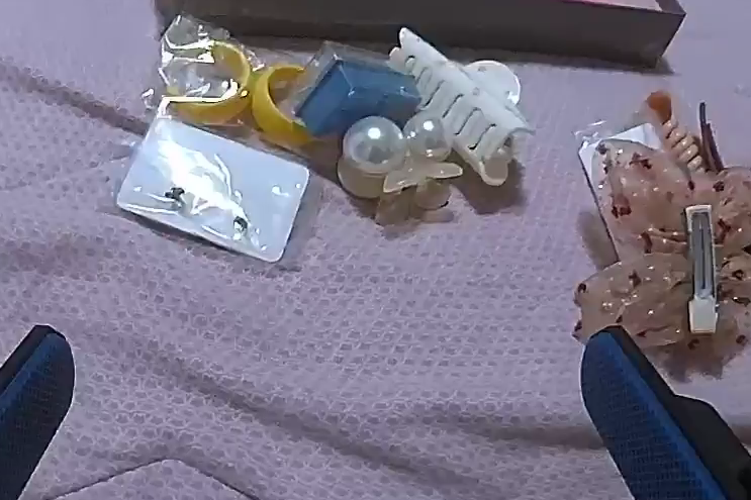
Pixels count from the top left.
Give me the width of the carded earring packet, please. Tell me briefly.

Around 39 millimetres, I'd say.

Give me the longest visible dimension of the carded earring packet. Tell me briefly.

around 66 millimetres

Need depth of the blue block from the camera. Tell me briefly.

Depth: 231 millimetres.

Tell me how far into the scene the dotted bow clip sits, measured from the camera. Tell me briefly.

Roughly 203 millimetres.

